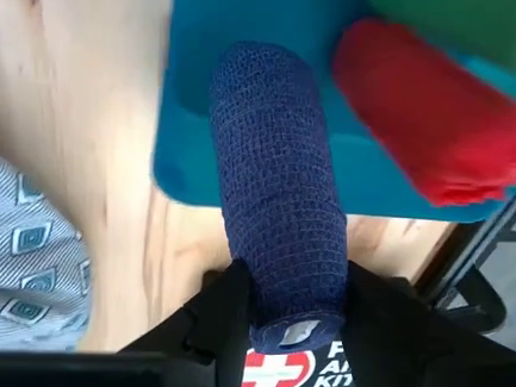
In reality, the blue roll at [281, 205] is 0.033 metres wide.
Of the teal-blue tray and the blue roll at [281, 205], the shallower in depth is the blue roll.
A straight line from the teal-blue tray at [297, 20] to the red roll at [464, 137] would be 0.109 metres long.
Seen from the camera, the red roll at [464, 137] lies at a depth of 0.123 metres.
